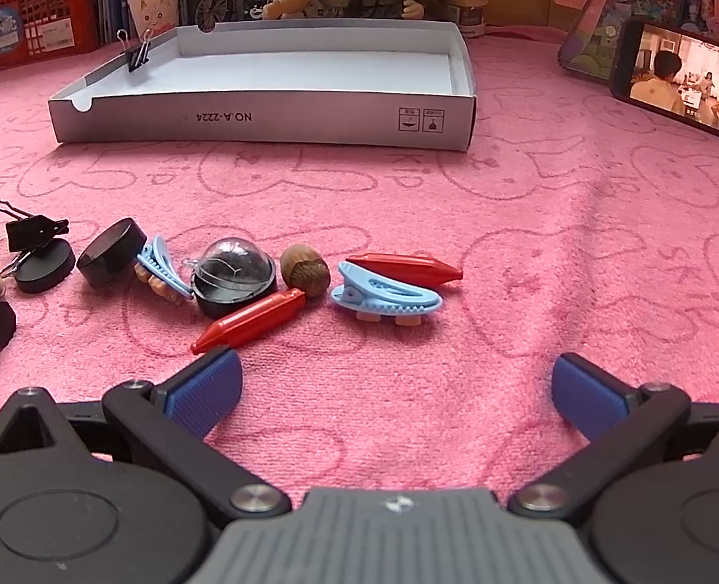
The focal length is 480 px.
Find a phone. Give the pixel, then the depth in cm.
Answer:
[700, 83], 31.6 cm

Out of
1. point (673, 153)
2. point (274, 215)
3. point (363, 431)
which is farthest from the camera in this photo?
point (673, 153)

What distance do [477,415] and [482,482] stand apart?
0.081 feet

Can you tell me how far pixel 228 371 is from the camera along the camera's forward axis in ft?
0.46

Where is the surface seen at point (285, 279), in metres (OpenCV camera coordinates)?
(-0.028, -0.005, 0.187)

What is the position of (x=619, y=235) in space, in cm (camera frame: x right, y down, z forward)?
(12.8, -2.6, 21.8)

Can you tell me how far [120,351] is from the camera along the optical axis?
0.17m

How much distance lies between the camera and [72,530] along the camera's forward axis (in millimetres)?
49

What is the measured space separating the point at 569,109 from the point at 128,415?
374 millimetres

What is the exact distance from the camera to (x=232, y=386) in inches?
5.65

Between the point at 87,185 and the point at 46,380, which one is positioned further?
the point at 87,185

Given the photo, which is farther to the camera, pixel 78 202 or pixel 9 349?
pixel 78 202

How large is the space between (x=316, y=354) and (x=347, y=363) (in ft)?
0.04

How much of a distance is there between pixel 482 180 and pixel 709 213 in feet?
0.46

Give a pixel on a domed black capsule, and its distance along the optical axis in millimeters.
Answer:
(234, 276), 180 millimeters

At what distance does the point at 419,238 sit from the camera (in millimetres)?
220

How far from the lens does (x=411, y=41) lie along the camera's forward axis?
43.7cm

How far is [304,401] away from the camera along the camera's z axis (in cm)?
15.6

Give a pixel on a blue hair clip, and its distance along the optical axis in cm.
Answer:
[384,302], 17.3 cm

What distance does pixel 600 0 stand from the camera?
1.160ft
